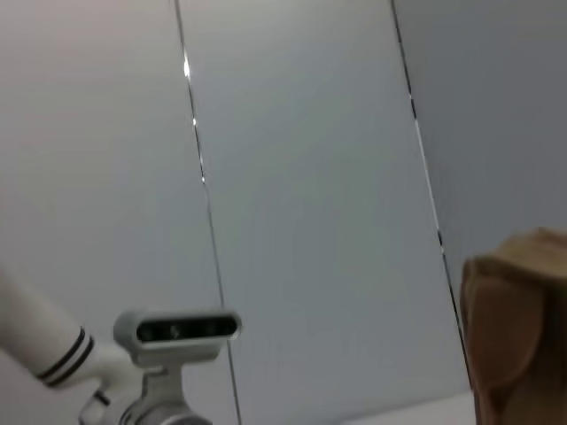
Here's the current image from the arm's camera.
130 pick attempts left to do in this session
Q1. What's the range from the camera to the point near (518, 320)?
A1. 13.0 inches.

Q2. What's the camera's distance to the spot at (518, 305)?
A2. 13.0 inches.

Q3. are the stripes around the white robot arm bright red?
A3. no, they're black

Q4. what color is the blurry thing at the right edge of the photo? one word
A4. brown

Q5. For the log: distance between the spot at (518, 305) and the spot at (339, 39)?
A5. 30.3 inches.

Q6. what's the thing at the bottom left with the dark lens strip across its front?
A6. a camera on a robot arm

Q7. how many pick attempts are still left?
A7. there are 130 pick attempts left.

